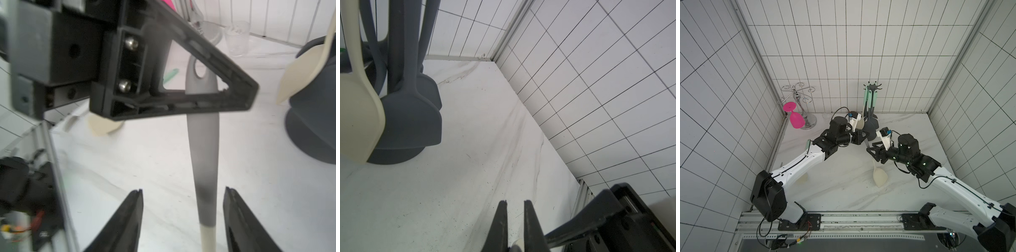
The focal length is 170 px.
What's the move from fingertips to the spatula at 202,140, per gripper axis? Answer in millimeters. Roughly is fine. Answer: 12 mm to the right / 20 mm up / 23 mm forward
